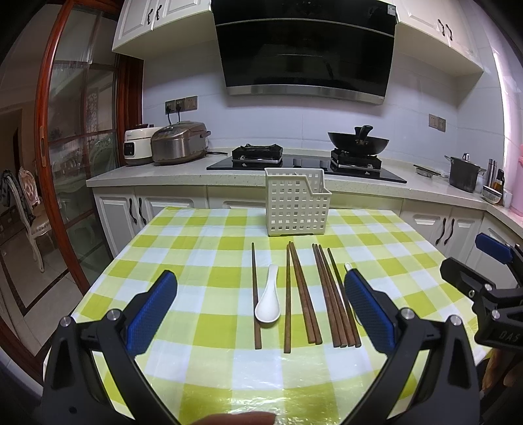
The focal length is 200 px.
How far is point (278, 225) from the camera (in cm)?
46.3
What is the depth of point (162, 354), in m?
0.192
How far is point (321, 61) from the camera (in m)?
0.767
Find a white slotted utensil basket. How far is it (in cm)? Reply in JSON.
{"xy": [298, 198], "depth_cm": 43.8}
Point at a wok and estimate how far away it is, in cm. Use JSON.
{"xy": [358, 144], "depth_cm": 72.5}
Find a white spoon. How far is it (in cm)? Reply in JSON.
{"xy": [267, 309], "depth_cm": 26.3}
